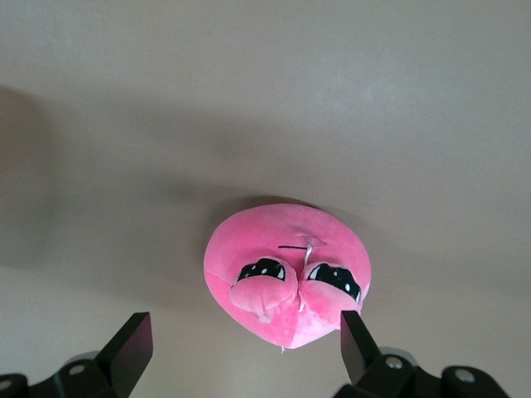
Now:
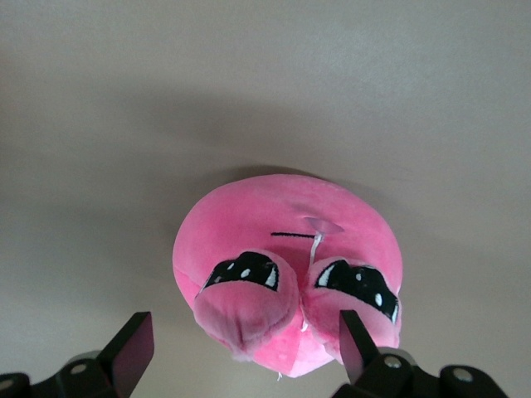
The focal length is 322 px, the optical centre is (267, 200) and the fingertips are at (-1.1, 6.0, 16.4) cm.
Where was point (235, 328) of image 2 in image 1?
[260, 303]
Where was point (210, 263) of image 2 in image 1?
[236, 266]
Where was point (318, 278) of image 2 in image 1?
[309, 274]
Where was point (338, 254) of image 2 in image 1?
[323, 260]
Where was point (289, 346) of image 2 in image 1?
[291, 323]
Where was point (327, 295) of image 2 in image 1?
[315, 284]
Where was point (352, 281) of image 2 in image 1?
[331, 276]
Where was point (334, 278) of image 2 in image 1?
[320, 274]
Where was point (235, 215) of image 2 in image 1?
[252, 234]
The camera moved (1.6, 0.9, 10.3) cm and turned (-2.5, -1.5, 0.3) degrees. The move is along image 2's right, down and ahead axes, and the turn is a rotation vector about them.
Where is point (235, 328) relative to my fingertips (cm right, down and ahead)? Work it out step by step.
In image 1: (260, 303)
Lens distortion: small
Without the rotation = (260, 303) rotated by (2.5, 1.5, -0.3) degrees = (269, 288)
Disparity in y = 288 - 328 = -40 px
Pixels from centre = 288 - 200 = 88 px
Depth = (focal length × move down - pixels from centre × move ahead) / disparity = (322 × 0.9 - 88 × 10.3) / (-40) = (289.8 - 906.4) / (-40) = -616.6 / (-40) = 15.4 cm
Right of the camera = (x - centre x) × depth / focal length = (235 - 267) × 15.4 / 322 = -1.5 cm
Down from the camera = (y - centre y) × depth / focal length = (328 - 200) × 15.4 / 322 = 6.1 cm
Offset = (right, down, depth) - fingertips = (-1.5, 6.1, 15.4) - (-1.1, 6.0, 16.4) = (-0.4, 0.1, -1.0) cm
Between the fingers? yes
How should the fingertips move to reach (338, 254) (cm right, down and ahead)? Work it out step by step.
In image 1: (323, 260)
Lens distortion: small
Without the rotation = (323, 260) rotated by (2.5, 1.5, -0.3) degrees = (332, 246)
Disparity in y = 246 - 254 = -8 px, too small to triangulate
Estimated depth ≈ 22.1 cm
Right of the camera = (x - centre x) × depth / focal length = (338 - 267) × 22.1 / 322 = 4.9 cm
Down from the camera = (y - centre y) × depth / focal length = (254 - 200) × 22.1 / 322 = 3.7 cm
Offset = (right, down, depth) - fingertips = (4.9, 3.7, 22.1) - (-1.1, 6.0, 16.4) = (6.0, -2.3, 5.7) cm
Between the fingers? no
